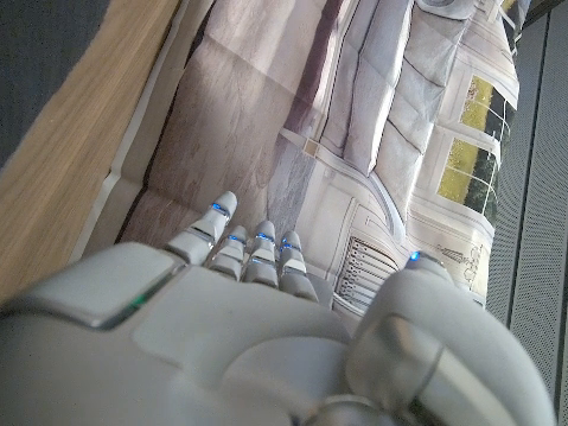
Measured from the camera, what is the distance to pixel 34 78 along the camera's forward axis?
16.2 cm

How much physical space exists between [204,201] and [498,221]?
1602 mm

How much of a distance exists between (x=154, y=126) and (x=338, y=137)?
12.13 inches

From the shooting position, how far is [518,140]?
144.3 cm

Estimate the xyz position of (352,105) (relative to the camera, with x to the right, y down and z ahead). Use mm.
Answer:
(142, -203, 533)

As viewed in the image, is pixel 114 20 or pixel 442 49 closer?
pixel 114 20

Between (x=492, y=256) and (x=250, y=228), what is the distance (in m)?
1.48

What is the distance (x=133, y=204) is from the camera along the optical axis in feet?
1.40

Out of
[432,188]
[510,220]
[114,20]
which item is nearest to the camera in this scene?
[114,20]

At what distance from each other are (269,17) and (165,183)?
0.32 m

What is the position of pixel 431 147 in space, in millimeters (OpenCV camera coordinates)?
(390, -159, 672)

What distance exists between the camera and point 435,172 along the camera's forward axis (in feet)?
2.16

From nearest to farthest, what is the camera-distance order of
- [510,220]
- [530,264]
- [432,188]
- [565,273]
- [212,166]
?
[212,166] → [432,188] → [565,273] → [530,264] → [510,220]

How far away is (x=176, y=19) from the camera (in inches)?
17.07

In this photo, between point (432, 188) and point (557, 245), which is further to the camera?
point (557, 245)

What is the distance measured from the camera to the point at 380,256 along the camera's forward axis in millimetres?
487

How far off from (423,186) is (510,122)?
1.112ft

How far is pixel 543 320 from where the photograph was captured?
1029 mm

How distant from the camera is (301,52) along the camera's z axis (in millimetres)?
488

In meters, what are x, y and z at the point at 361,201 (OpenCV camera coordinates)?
(0.146, -0.020, 0.486)

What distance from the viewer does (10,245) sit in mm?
292

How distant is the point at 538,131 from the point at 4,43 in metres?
1.99

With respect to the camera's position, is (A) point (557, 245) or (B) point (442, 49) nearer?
(B) point (442, 49)
